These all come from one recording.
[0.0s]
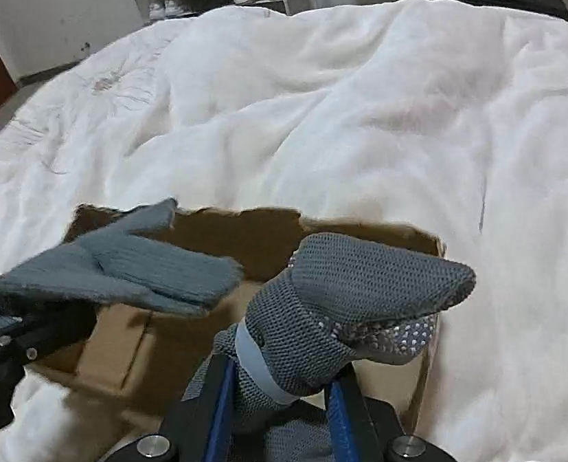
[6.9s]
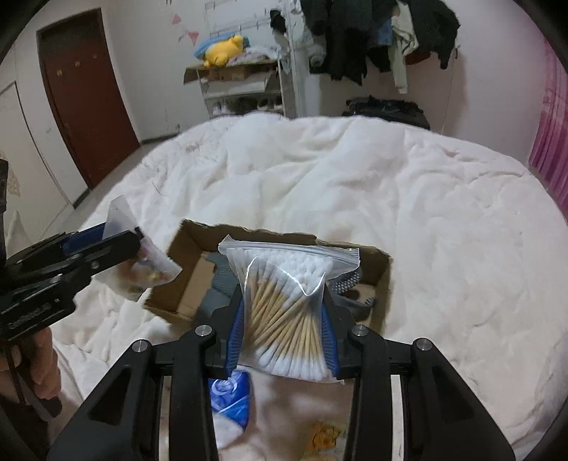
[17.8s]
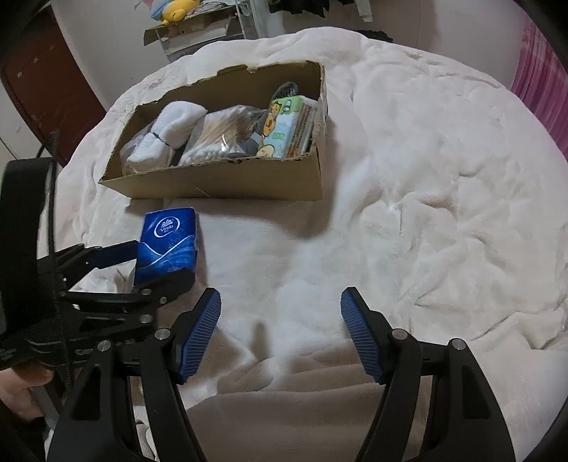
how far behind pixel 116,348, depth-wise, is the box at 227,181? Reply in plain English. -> The box at 227,181 sits deeper in the scene than pixel 116,348, by 10.4 centimeters.
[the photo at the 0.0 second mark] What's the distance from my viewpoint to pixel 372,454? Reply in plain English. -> Along the camera's viewing axis, pixel 372,454 is 7.2 centimeters out.
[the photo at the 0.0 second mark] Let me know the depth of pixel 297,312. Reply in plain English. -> Looking through the camera, pixel 297,312 is about 9.9 centimeters away.
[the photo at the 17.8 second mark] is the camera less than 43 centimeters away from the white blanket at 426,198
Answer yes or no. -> Yes
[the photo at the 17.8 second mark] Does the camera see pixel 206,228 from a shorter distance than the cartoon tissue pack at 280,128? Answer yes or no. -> No
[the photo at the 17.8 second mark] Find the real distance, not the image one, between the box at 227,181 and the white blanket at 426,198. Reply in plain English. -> The white blanket at 426,198 lies at a distance from the box at 227,181 of about 18.9 centimeters.
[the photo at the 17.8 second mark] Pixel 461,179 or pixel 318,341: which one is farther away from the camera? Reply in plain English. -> Comparing pixel 318,341 and pixel 461,179, the more distant object is pixel 461,179.
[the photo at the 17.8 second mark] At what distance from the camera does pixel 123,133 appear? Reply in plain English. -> The estimated depth of pixel 123,133 from the camera is 20.7 centimeters.
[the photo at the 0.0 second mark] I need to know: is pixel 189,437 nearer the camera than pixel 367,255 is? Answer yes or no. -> Yes
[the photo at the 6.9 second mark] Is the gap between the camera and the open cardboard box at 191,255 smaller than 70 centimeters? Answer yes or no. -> Yes
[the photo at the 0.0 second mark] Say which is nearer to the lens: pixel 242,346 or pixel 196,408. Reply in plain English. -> In the depth comparison of pixel 242,346 and pixel 196,408, the closer one is pixel 196,408.
